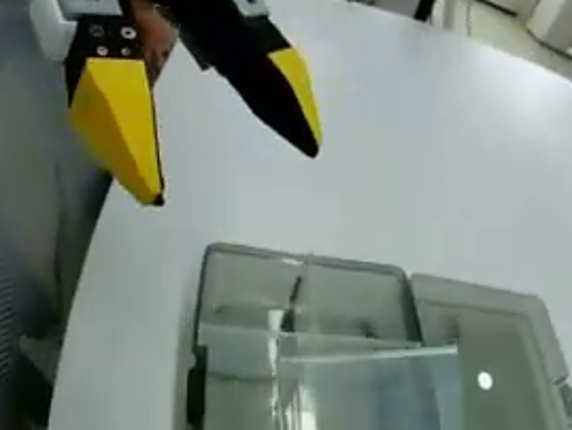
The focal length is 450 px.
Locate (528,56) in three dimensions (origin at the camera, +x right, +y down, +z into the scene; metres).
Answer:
(2.023, -1.460, 3.350)

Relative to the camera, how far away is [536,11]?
3.948 m

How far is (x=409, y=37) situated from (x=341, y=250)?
50.2cm

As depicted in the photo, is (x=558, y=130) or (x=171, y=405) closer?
(x=171, y=405)

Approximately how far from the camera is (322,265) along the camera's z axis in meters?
0.251

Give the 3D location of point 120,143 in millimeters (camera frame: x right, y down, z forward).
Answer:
(-51, -22, 129)

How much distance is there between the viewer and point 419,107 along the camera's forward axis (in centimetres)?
50.5

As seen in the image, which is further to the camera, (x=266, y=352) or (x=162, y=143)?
(x=162, y=143)

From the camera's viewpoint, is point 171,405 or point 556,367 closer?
point 171,405

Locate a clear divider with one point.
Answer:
[334,388]

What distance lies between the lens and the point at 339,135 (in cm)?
42.5

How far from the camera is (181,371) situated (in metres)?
0.236

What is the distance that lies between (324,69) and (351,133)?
0.421 feet

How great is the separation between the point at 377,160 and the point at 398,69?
8.92 inches

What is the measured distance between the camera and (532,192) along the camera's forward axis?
1.444 ft

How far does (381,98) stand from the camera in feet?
1.629

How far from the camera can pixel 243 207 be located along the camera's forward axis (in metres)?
0.333

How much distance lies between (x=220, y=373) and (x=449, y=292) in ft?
0.508
